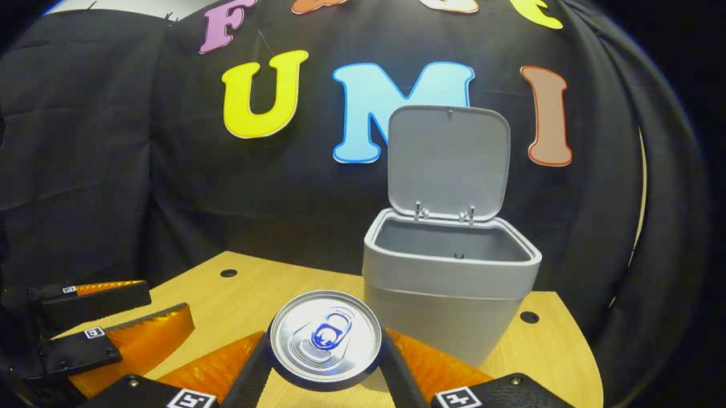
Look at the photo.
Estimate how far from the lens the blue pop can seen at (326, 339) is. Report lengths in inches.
~4.7 inches.
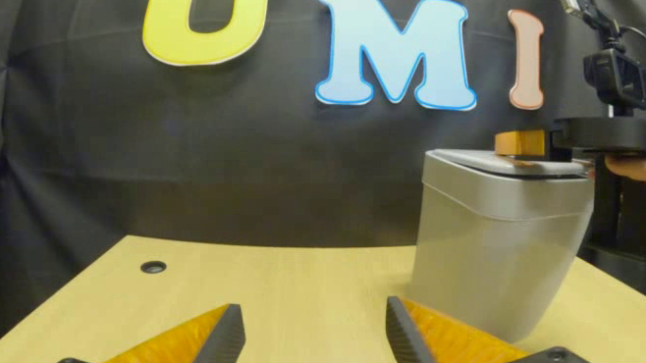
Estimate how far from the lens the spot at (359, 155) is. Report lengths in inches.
~28.5 inches.
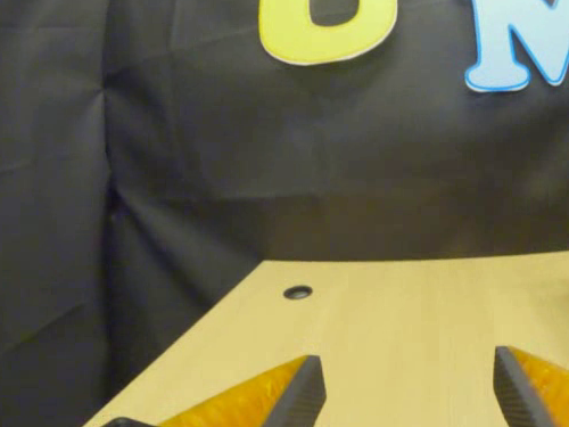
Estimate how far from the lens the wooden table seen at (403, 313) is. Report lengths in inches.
~22.6 inches.
